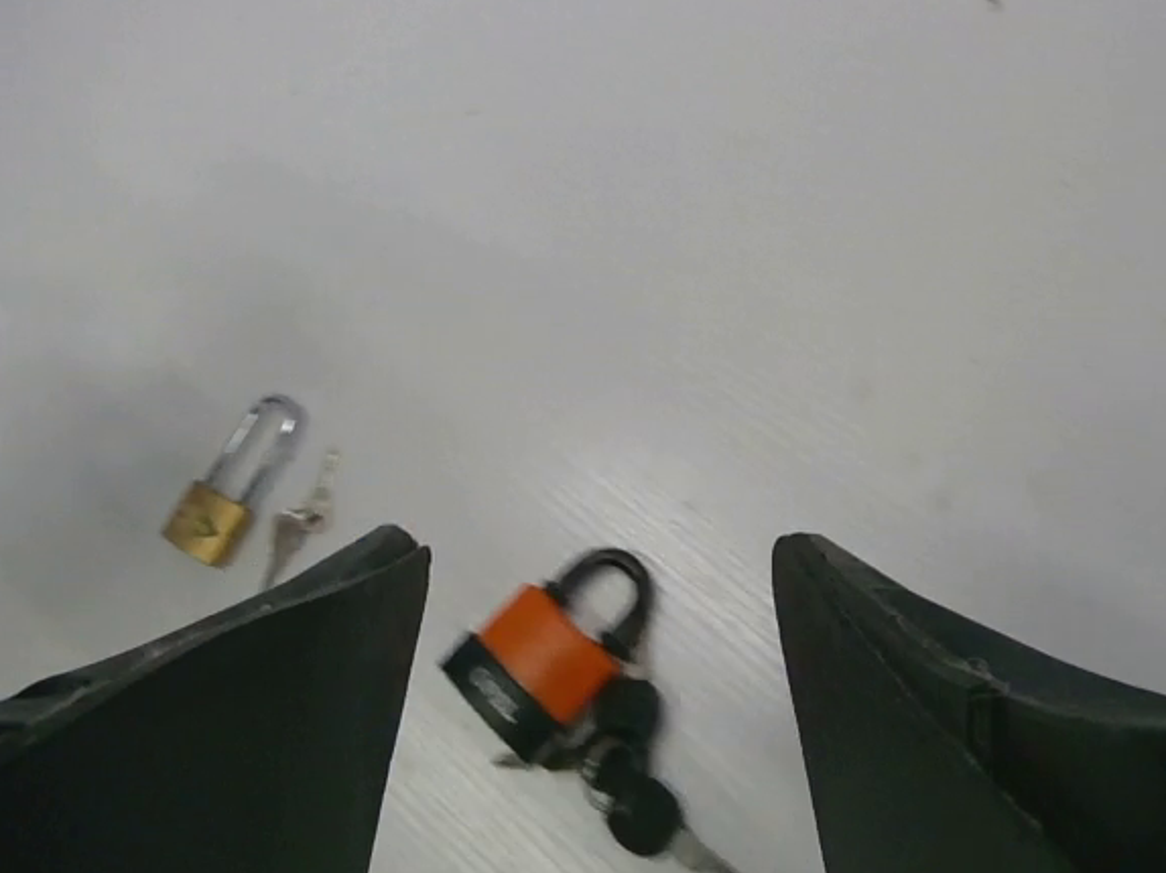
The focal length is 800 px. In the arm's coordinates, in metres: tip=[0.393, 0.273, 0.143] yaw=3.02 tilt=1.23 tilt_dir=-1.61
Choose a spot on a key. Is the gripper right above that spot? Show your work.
Key: at (644, 819)
Where the gripper would land: (687, 630)
Gap right in the image ≈ -0.014 m
Gap up in the image ≈ -0.058 m
Image right, in the arm's axes = (cos(yaw), sin(yaw)) = (cos(3.02), sin(3.02)) = (-0.993, 0.121)
Image up, in the arm's axes = (-sin(yaw), cos(yaw)) = (-0.121, -0.993)
Move = gap right × image right + gap up × image up = -0.014 × (-0.993, 0.121) + (-0.058) × (-0.121, -0.993) = (0.021, 0.056) m
New position = tip + move = (0.393, 0.273) + (0.021, 0.056) = (0.414, 0.329) m
Length of the move = √(0.021² + 0.056²) = 0.060 m
Lined up (within 0.02 m)? 0.060 ≥ 0.02, so no
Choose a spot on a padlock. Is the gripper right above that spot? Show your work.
Padlock: at (206, 524)
Where the gripper would land: (687, 630)
Gap right in the image ≈ -0.190 m
Gap up in the image ≈ 0.042 m
Image right, in the arm's axes = (cos(yaw), sin(yaw)) = (cos(3.02), sin(3.02)) = (-0.993, 0.121)
Image up, in the arm's axes = (-sin(yaw), cos(yaw)) = (-0.121, -0.993)
Move = gap right × image right + gap up × image up = -0.190 × (-0.993, 0.121) + 0.042 × (-0.121, -0.993) = (0.184, -0.065) m
New position = tip + move = (0.393, 0.273) + (0.184, -0.065) = (0.577, 0.208) m
Length of the move = √(0.184² + (-0.065)²) = 0.195 m
Lined up (within 0.02 m)? 0.195 ≥ 0.02, so no
